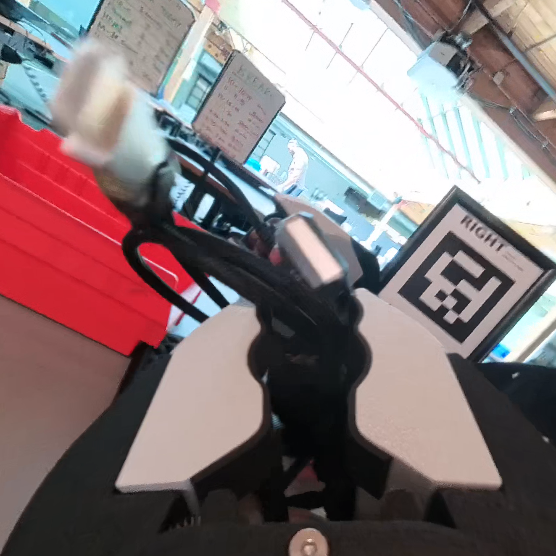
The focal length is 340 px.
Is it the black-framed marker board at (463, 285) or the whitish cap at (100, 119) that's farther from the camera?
It's the black-framed marker board.
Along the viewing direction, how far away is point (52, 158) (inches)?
The camera is 18.8 inches from point (52, 158).
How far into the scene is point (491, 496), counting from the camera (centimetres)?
Looks like 5.2 centimetres.
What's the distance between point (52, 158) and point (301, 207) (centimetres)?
~43.2 centimetres
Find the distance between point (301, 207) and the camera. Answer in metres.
Around 0.177 metres.
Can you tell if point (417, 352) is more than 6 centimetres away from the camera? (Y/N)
Y.
